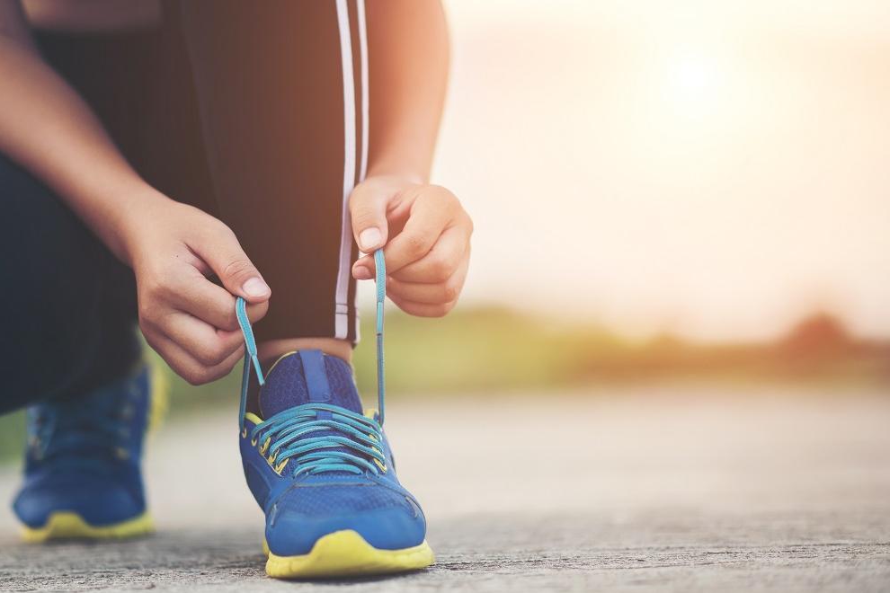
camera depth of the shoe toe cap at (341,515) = 90.9 cm
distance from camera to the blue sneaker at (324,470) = 95.7 cm
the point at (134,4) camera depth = 124.3 cm
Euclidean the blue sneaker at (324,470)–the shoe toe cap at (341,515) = 5.3 cm
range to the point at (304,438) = 97.5 cm
